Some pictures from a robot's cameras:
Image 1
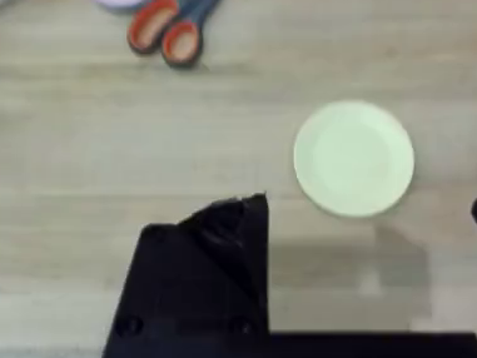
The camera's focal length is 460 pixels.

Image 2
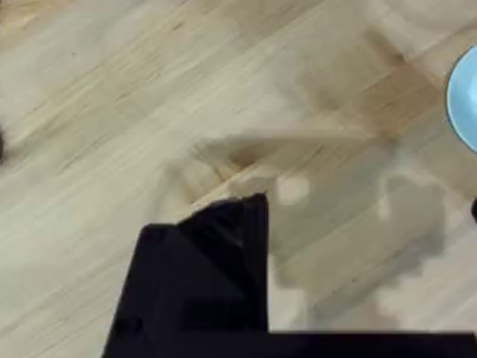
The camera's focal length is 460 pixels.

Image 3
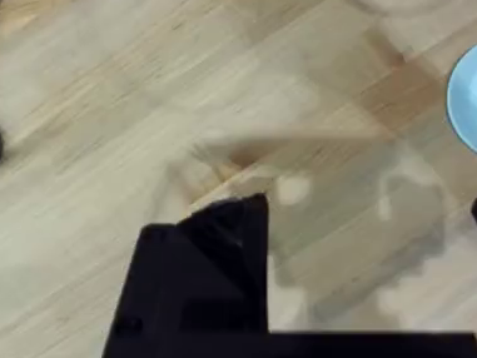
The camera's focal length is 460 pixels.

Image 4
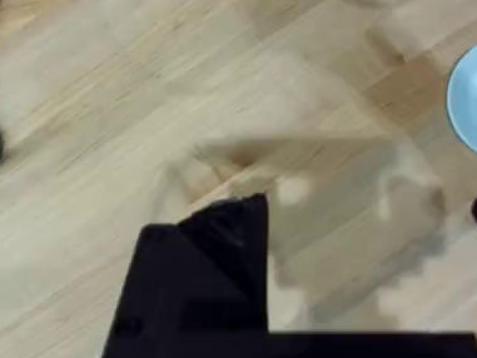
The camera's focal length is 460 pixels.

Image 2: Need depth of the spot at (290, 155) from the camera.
around 41.6 cm
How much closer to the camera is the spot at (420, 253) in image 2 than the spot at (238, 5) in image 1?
8.0 cm
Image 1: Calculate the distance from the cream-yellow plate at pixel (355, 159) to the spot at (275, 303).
around 15.6 cm
